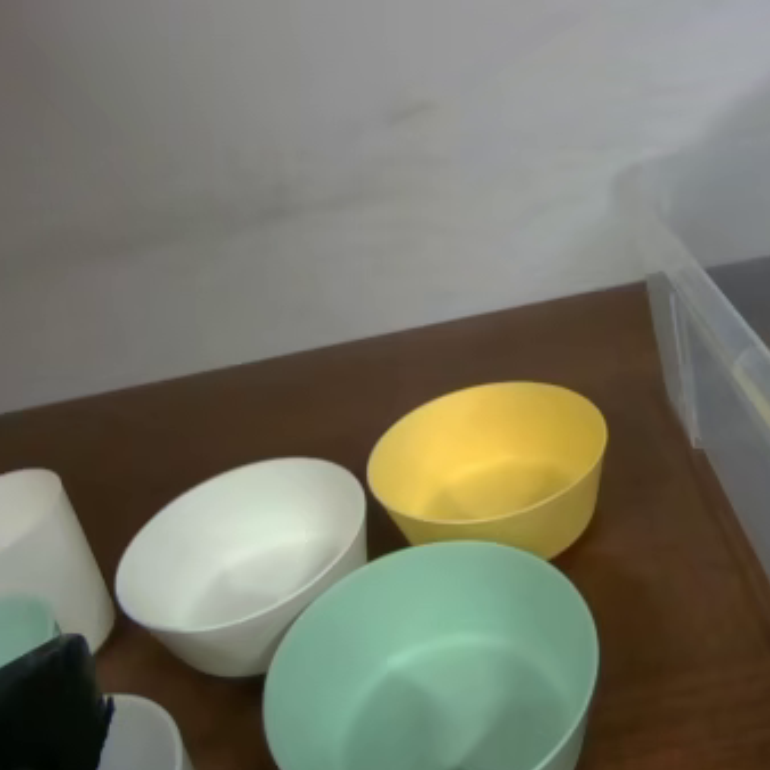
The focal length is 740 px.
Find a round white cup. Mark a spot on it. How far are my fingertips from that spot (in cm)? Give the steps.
Where the fingertips would meet: at (455, 673), depth ≈ 9.5 cm
Round white cup: at (249, 545), depth ≈ 39.3 cm
Forward = object depth − fingertip depth = 39.3 − 9.5 = 29.8 cm
Right of the fingertips ≈ -11.3 cm
Down from the fingertips ≈ 3.7 cm
Straight-line distance = √(forward² + right² + down²) = √(29.8² + (-11.3)² + 3.7²) = 32.1 cm
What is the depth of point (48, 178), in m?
0.576
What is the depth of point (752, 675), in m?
0.280
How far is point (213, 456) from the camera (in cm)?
51.9
